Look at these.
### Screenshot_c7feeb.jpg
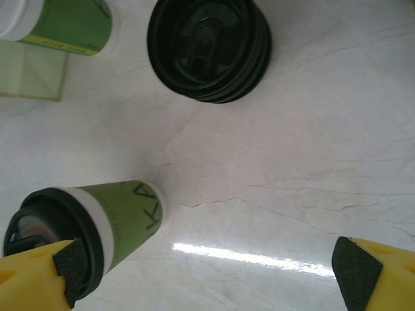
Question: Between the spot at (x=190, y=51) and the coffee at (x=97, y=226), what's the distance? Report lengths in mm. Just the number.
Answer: 155

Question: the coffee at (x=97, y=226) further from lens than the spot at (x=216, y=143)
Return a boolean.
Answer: false

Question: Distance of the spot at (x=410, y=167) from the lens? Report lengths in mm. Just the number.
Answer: 190

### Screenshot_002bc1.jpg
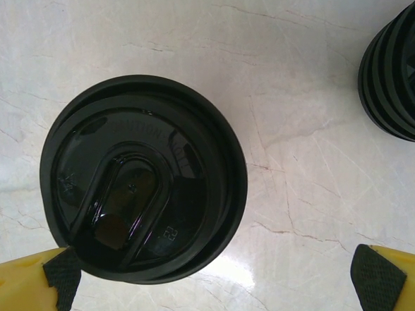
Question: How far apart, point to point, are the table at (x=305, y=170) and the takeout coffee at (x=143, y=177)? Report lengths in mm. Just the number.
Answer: 152

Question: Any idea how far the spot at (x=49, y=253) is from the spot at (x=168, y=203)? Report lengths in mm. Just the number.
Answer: 40

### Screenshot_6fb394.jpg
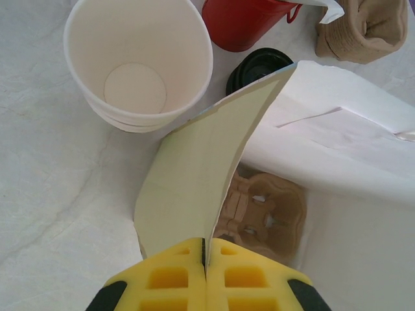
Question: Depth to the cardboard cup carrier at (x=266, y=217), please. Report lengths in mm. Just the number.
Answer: 322

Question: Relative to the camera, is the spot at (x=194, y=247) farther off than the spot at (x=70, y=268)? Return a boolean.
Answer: false

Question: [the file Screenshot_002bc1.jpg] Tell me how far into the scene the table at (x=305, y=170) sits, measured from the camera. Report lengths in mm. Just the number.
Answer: 216

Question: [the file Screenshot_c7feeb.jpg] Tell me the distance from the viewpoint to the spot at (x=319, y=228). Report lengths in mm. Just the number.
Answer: 220

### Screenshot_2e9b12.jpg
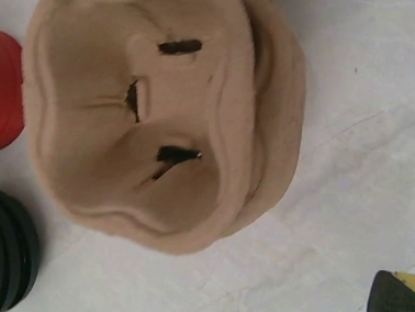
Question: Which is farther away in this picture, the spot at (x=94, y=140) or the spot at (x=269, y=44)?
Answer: spot at (x=94, y=140)

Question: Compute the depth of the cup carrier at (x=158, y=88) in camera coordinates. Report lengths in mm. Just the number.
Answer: 200

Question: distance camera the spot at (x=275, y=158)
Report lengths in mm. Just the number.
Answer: 161

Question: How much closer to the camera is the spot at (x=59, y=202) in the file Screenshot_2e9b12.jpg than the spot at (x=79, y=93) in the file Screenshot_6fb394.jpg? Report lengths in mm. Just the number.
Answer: 118

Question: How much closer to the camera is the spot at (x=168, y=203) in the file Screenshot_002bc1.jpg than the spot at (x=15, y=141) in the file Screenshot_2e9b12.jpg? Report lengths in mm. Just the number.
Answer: 198

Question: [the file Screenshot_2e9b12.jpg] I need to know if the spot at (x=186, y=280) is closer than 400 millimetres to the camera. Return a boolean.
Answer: true

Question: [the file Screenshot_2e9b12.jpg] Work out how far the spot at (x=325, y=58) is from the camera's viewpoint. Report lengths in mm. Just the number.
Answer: 234

